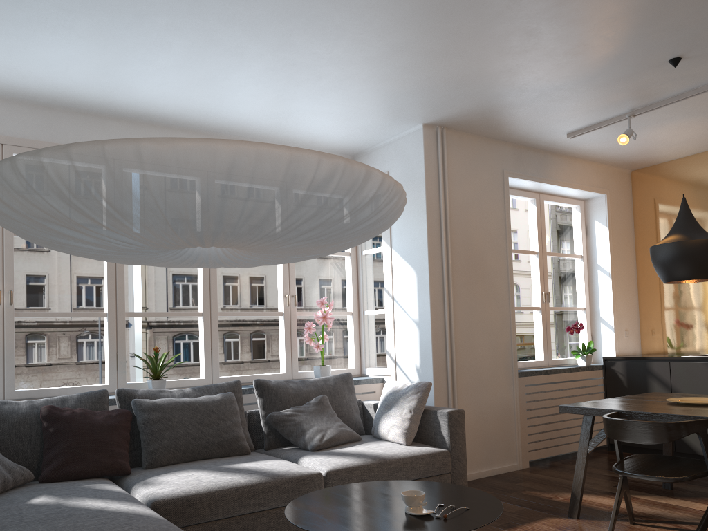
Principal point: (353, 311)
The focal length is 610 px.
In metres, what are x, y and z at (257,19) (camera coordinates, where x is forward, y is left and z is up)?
(3.14, 0.49, 1.50)

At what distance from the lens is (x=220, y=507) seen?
3.04 m

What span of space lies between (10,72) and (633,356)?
5471mm

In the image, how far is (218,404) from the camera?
12.7 feet

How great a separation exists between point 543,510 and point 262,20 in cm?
333

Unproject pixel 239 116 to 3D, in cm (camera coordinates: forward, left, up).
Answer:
(446, 83, 142)

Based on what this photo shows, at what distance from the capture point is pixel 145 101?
4.13 metres

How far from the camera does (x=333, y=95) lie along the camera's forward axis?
415cm

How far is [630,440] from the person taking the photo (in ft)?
10.2

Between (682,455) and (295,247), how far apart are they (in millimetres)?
4605

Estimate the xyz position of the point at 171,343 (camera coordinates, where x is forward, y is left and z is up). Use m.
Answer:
(52.82, 15.74, -2.75)

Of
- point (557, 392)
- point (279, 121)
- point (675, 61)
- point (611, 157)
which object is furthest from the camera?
point (611, 157)

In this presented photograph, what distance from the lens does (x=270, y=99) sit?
164 inches

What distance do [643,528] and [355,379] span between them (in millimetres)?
2375

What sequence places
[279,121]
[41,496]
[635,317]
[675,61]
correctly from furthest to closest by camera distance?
1. [635,317]
2. [279,121]
3. [675,61]
4. [41,496]

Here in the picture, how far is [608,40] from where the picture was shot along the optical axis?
350 centimetres

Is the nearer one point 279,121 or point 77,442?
point 77,442

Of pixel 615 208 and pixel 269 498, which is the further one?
pixel 615 208

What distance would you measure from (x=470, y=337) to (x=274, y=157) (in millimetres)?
3541

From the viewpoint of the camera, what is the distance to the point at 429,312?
469 cm

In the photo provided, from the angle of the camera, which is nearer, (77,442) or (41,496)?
(41,496)

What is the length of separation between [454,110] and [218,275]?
5100 centimetres

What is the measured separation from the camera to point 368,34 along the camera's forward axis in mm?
3333
